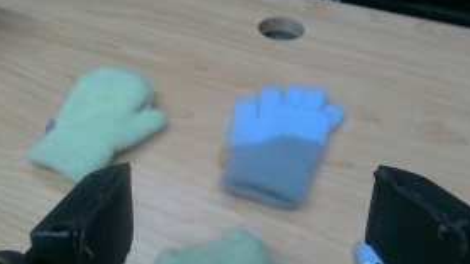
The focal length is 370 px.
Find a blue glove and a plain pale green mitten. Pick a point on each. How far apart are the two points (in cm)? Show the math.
Blue glove: at (284, 122), depth: about 29.1 cm
Plain pale green mitten: at (109, 119), depth: about 28.1 cm
Offset in the image plane: about 13.6 cm
Depth offset = 29.1 - 28.1 = 1.0 cm
Straight-line distance = sqrt(offset in the image plane^2 + depth offset^2) = sqrt(13.6^2 + 1.0^2) = 13.6 cm
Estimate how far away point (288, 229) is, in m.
0.242
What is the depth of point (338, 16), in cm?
41.7
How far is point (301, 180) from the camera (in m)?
0.248
